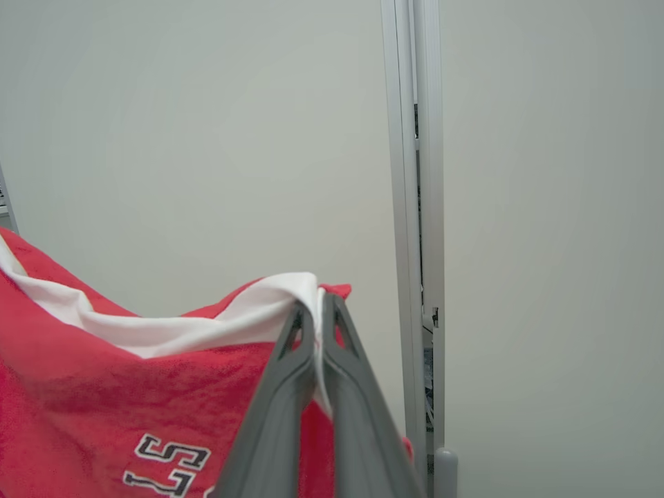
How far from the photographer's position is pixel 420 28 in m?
0.440

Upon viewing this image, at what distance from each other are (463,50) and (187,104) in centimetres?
39.1

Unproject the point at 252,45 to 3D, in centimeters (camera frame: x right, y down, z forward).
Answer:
(-11.0, -28.0, 48.4)

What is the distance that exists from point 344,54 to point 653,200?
420mm

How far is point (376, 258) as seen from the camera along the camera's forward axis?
1.771 ft

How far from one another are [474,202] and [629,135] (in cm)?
18.5

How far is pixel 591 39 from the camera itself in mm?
426

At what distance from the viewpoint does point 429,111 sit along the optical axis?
46.1cm

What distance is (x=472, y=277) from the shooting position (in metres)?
0.518

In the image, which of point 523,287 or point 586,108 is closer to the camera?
point 586,108

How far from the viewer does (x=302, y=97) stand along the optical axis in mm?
475

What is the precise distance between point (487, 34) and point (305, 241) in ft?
1.163

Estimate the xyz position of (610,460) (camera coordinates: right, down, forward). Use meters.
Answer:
(0.405, 0.307, 0.476)

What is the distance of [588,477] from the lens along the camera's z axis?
490 millimetres

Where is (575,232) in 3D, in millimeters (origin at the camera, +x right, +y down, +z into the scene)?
(317, -21, 460)

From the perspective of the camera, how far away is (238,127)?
0.508 m

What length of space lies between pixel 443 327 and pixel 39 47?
0.838 meters

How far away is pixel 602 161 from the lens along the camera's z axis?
1.441ft

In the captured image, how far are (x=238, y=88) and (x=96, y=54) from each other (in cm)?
27.2

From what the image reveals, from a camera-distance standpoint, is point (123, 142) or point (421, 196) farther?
point (123, 142)
